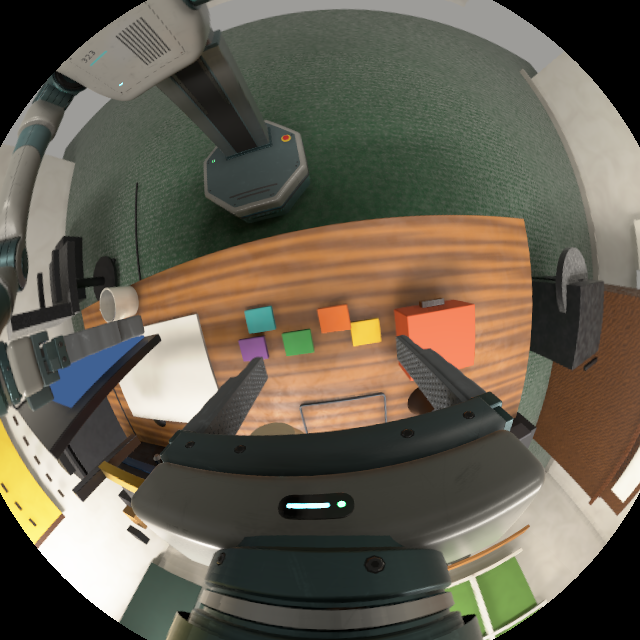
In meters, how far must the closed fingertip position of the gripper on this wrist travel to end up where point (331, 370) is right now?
0.270

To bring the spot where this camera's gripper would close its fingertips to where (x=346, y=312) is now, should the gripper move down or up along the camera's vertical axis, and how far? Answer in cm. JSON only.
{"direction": "up", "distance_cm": 5.1}

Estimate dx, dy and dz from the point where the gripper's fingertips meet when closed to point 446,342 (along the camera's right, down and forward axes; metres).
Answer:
(0.213, 0.003, 0.136)

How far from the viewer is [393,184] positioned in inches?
42.70

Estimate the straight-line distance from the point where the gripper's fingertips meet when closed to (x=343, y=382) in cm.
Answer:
28.6

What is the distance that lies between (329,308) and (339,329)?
1.79 inches

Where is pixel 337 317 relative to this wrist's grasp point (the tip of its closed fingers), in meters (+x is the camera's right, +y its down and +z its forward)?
(0.024, -0.042, 0.218)

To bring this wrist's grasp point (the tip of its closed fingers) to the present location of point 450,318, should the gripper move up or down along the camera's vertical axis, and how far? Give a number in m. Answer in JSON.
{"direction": "up", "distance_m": 0.039}

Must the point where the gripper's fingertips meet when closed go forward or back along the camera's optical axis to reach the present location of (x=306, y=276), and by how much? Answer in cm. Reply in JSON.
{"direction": "forward", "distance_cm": 22.5}

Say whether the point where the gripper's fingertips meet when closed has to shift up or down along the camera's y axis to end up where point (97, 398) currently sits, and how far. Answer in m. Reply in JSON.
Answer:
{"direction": "down", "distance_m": 0.064}

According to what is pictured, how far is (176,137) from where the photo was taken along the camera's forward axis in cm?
103.3

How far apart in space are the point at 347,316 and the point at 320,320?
5.4 centimetres

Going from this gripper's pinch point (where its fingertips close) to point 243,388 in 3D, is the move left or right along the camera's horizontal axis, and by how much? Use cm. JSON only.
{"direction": "left", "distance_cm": 6.7}

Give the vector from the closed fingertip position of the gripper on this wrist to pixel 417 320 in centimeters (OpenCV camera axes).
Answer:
(15.0, -3.6, 13.1)

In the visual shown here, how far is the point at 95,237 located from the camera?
3.955 ft

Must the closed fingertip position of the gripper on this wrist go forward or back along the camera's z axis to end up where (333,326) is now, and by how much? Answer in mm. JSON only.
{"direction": "forward", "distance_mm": 224}

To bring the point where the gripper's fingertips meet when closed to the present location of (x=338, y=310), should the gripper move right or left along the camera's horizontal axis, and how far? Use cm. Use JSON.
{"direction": "right", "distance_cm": 2.6}

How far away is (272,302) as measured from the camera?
17.41 inches

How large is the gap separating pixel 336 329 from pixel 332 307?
44 mm

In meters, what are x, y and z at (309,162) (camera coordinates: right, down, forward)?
(-0.063, -0.946, 1.081)
